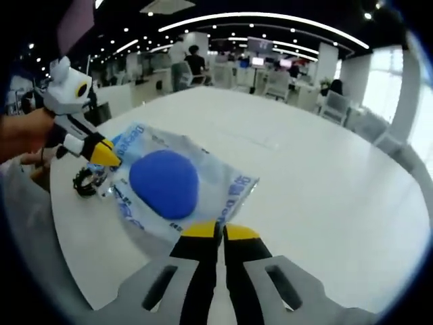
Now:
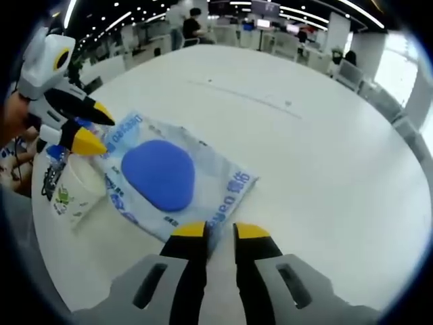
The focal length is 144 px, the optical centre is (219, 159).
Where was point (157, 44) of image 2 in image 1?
[160, 77]
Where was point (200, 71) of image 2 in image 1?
[204, 115]
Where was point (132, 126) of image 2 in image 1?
moved
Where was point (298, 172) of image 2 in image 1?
[266, 181]
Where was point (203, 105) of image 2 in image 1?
[208, 142]
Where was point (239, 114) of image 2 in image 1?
[231, 148]
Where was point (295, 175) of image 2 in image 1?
[264, 182]
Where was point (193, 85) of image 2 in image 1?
[200, 127]
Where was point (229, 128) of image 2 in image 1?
[224, 157]
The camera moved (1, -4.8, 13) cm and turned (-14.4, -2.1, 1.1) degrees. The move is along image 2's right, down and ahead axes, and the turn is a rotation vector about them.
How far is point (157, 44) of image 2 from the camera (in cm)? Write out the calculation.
Match in image 1: (160, 77)
Lens distortion: too large to triangulate
Estimated depth ≈ 305.5 cm
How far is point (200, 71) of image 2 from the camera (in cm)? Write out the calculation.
Match in image 1: (204, 115)
Lens distortion: too large to triangulate
Estimated depth ≈ 37.9 cm
